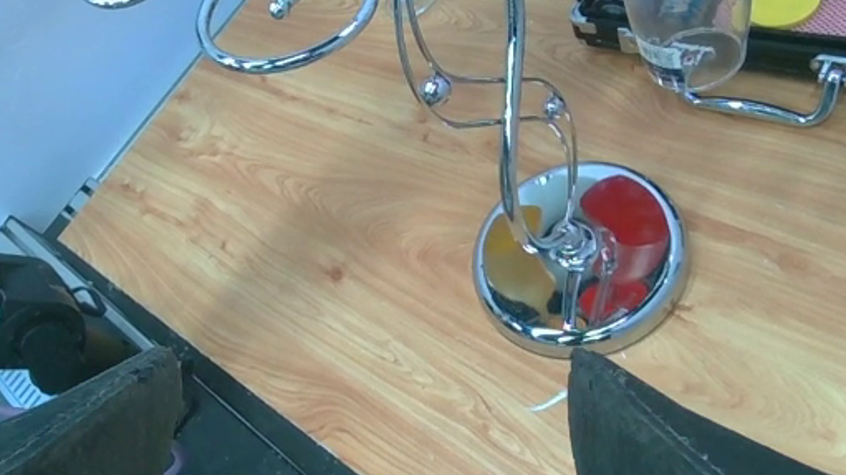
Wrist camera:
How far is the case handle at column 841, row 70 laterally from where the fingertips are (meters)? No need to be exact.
0.29 m to the right.
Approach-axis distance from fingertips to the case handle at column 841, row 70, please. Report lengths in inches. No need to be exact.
12 in.
